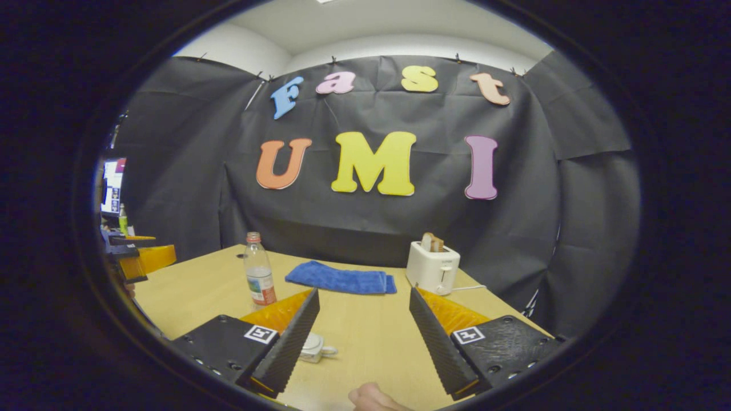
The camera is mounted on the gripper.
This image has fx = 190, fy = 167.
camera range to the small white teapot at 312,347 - 23.9 cm
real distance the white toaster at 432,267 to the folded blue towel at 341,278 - 31.7 cm
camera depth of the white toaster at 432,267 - 50.8 cm
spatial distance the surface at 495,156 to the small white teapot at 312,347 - 93.1 cm
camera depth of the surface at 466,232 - 70.5 cm
